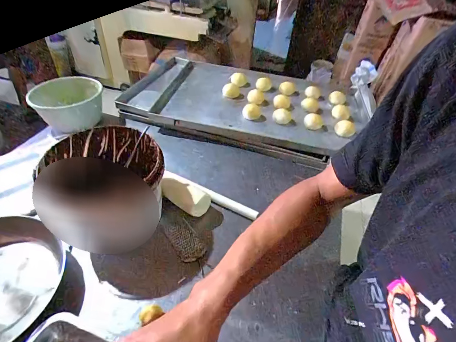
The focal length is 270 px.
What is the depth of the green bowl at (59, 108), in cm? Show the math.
Opposite edges: (25, 101), (102, 101)
Real span ≈ 22.8 cm
Span in pixels = 102 − 25 = 77 px
Depth = focal length × real span / span in pixels = 270 × 22.8 / 77 = 79.9 cm
